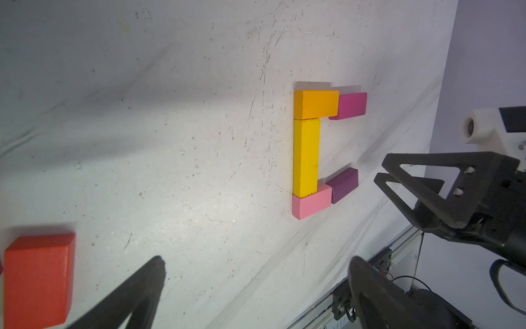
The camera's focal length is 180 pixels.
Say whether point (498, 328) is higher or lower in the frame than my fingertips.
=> lower
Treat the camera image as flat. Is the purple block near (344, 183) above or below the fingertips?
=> above
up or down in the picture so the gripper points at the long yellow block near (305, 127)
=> up
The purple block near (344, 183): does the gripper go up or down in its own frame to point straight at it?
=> down
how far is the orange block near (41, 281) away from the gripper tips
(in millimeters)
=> ~149 mm
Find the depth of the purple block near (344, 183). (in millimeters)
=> ~276 mm
